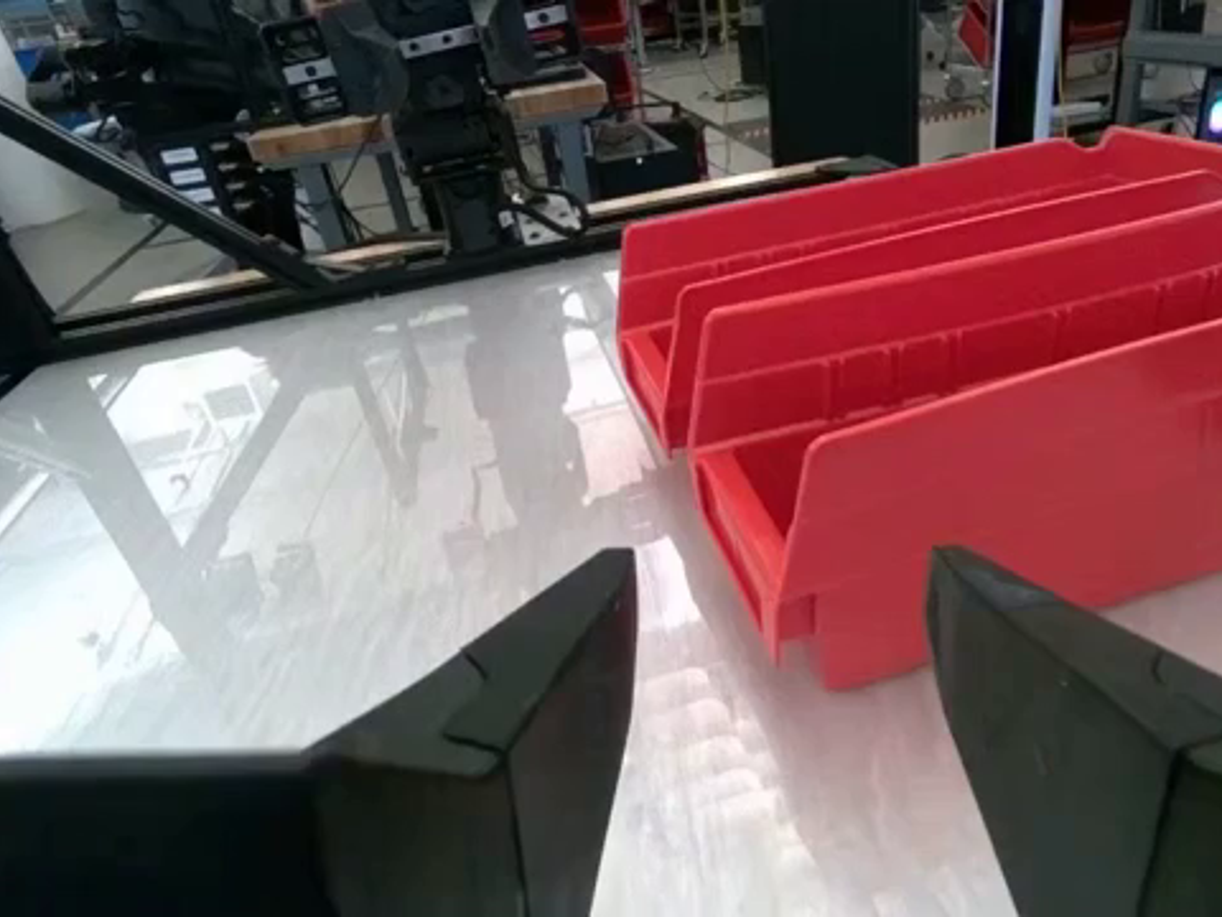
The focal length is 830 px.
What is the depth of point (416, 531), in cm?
35.6
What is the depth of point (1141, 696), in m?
0.066
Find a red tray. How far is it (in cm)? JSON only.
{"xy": [1134, 403], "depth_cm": 23.7}
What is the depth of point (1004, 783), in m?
0.085
